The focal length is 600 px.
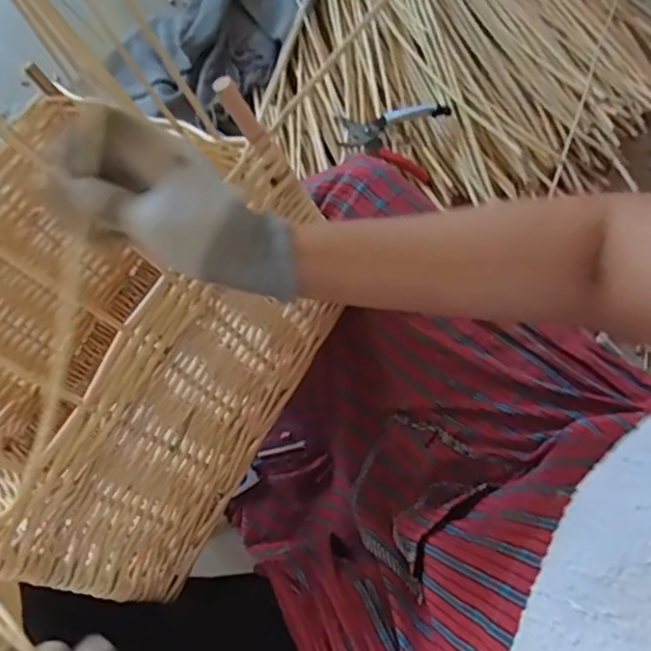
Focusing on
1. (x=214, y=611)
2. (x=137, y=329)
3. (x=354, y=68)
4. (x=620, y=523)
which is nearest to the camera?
(x=620, y=523)

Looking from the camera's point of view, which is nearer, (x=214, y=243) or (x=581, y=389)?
(x=214, y=243)

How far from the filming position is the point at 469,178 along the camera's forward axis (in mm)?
967

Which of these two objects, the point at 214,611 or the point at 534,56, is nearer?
the point at 214,611

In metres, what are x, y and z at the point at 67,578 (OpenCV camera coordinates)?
(-0.199, 0.195, 0.460)

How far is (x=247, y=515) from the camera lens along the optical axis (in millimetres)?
854

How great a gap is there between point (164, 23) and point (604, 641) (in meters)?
1.125

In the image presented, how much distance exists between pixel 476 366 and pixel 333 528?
14.91 inches

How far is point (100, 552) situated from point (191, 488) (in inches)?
3.60

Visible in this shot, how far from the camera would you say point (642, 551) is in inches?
9.38

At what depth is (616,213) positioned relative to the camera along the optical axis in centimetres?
34.7

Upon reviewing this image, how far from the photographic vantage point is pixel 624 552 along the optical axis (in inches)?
9.63

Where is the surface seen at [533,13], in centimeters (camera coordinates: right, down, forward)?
(36.5, -54.7, 105.5)

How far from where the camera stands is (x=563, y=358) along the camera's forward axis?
54.0cm

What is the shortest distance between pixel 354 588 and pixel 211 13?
909 millimetres

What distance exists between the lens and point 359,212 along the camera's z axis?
22.95 inches

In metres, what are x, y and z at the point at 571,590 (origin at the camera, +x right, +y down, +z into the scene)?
(0.108, 0.116, 0.261)

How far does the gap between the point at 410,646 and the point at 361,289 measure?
29.7cm

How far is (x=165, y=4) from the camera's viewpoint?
3.651 ft

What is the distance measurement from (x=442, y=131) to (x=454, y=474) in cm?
63.3

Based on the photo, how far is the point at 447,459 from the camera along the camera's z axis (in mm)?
541

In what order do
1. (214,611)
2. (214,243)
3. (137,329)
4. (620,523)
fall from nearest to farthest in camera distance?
(620,523)
(214,243)
(137,329)
(214,611)

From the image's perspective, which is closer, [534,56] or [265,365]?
[265,365]
